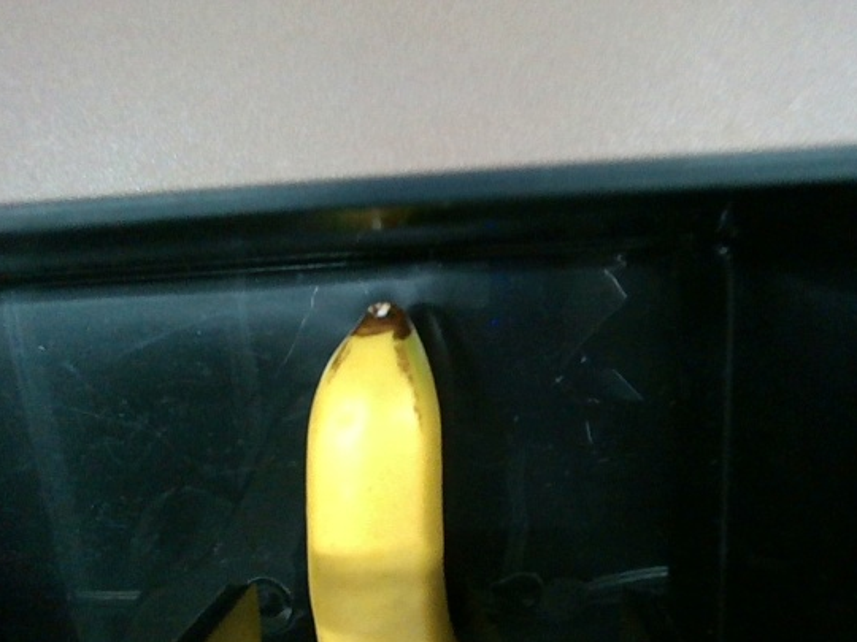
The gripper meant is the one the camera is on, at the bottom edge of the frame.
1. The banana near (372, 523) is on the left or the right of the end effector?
left
